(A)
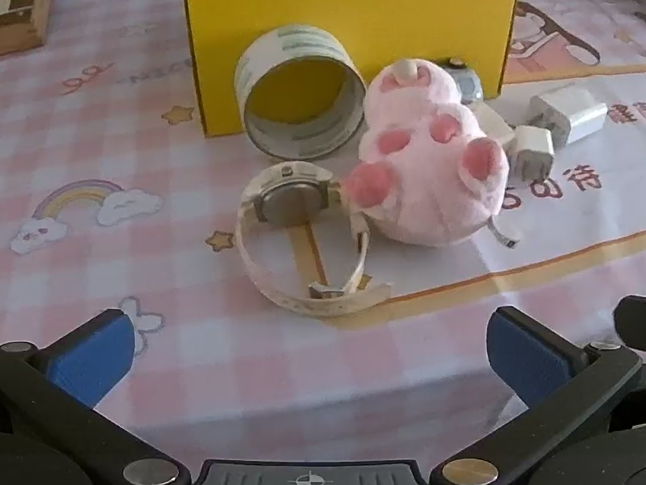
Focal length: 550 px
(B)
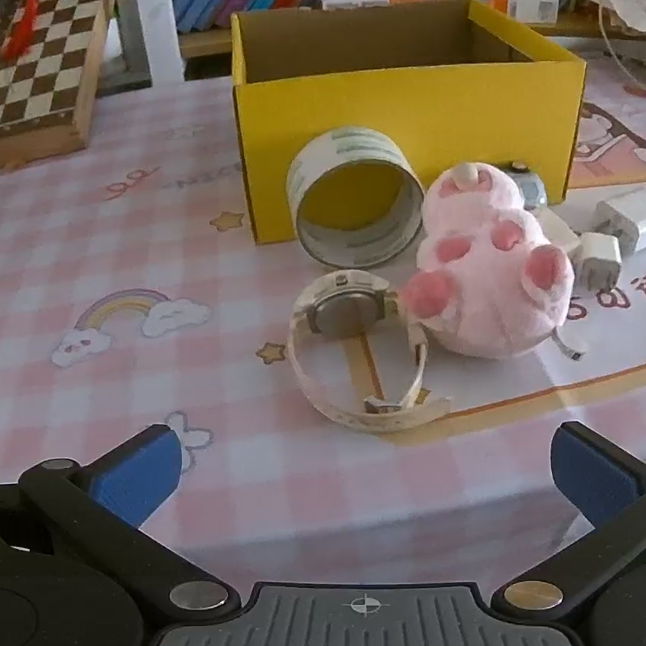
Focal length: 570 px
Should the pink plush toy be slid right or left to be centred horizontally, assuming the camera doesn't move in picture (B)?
left

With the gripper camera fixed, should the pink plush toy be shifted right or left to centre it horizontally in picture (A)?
left

